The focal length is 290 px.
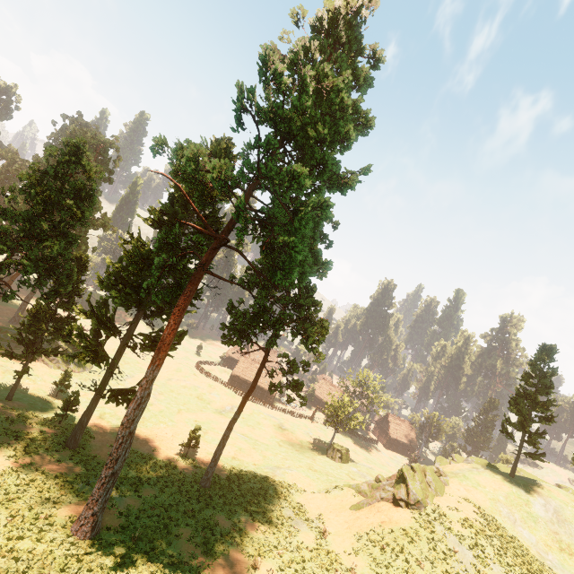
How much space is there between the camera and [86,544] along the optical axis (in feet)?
55.4

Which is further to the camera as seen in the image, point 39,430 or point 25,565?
point 39,430

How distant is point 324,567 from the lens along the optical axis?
66.2 feet

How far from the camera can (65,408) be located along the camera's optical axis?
29.7 meters

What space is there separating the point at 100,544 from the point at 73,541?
149cm

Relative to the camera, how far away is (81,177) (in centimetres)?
4212

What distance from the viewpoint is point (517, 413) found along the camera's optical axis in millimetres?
34219

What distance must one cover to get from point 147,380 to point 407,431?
7941cm

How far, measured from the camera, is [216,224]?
2928 centimetres

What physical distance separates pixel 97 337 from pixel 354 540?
2960 centimetres

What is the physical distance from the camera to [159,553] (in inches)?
711

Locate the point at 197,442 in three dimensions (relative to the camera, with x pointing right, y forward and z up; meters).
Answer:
(-10.16, 32.69, -17.72)

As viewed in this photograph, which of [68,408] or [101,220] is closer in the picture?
[68,408]

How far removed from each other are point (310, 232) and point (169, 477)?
2608 centimetres

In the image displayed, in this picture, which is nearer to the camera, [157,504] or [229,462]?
[157,504]

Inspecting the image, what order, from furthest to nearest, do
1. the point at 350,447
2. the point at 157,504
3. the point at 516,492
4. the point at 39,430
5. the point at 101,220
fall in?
1. the point at 350,447
2. the point at 101,220
3. the point at 516,492
4. the point at 39,430
5. the point at 157,504

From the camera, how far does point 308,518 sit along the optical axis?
26.2 meters

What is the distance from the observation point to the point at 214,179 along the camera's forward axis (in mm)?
20797

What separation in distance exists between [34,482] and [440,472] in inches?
1537

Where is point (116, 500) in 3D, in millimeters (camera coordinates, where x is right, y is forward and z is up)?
(-12492, 20984, -15574)

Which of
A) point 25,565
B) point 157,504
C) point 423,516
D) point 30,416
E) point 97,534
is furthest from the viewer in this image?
point 30,416

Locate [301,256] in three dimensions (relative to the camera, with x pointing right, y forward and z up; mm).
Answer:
(984, 19078, 2057)

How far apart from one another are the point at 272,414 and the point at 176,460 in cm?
3212
